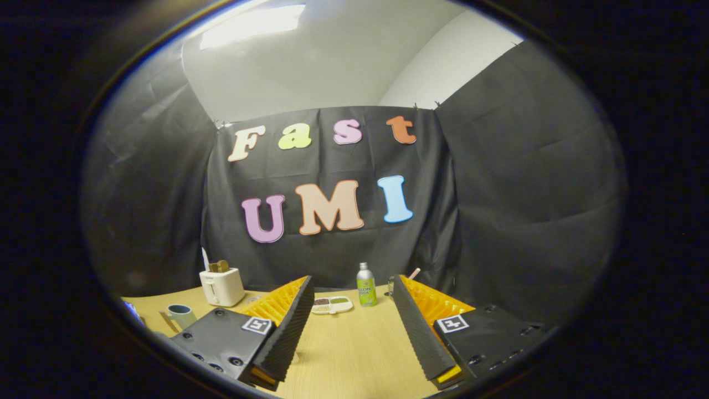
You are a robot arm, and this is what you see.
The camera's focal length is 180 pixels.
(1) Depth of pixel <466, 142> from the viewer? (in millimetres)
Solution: 896 millimetres or so.
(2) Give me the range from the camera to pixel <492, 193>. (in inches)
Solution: Roughly 27.8 inches.
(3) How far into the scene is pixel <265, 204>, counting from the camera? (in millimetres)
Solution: About 1047 millimetres.
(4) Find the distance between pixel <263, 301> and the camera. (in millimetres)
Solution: Its depth is about 92 millimetres.
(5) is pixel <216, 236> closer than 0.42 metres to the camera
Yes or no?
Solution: No.
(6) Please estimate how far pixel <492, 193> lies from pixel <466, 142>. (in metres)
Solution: ~0.413 metres
